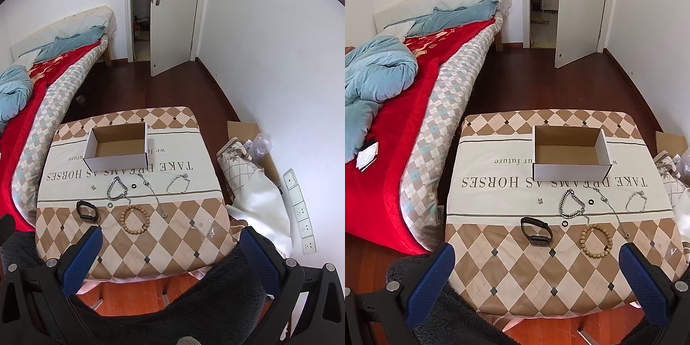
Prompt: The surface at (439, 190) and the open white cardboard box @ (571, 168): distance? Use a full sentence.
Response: The 3D distance between the surface at (439, 190) and the open white cardboard box @ (571, 168) comes to 398 mm.

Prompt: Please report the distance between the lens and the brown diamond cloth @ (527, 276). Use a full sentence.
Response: Relative to the camera, the brown diamond cloth @ (527, 276) sits at a depth of 361 mm.

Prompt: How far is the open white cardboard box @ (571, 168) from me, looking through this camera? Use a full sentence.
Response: In this image, the depth of the open white cardboard box @ (571, 168) is roughly 433 mm.

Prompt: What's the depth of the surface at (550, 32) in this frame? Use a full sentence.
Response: The surface at (550, 32) is at a depth of 2376 mm.

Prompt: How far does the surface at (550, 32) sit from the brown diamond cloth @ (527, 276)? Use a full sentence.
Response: The vector from the brown diamond cloth @ (527, 276) to the surface at (550, 32) has a length of 3058 mm.

